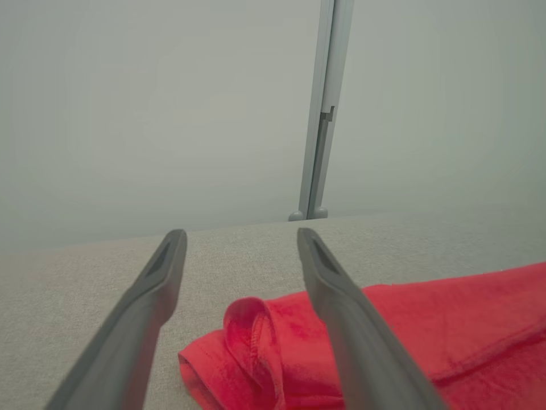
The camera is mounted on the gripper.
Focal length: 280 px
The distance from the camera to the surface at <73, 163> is 53.4 centimeters.
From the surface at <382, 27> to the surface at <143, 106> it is 53.6 centimeters.
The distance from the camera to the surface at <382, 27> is 63.5 centimeters.
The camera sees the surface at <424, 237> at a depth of 40.5 centimeters.
